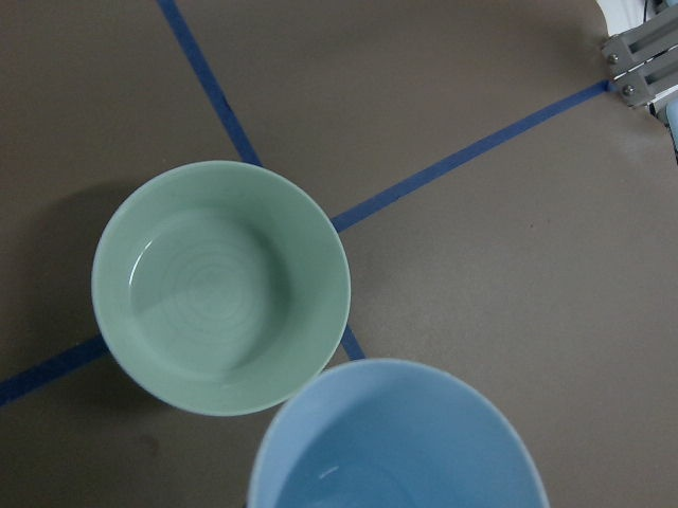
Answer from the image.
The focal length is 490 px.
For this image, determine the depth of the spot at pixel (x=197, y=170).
About 23.4 centimeters from the camera.
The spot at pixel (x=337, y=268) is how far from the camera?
Roughly 25.8 centimeters from the viewpoint.
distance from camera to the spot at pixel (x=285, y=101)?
Somewhere near 31.0 centimeters.
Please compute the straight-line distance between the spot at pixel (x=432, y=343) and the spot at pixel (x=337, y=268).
That's roughly 10.5 centimeters.
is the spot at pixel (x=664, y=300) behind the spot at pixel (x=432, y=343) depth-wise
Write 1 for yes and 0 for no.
1
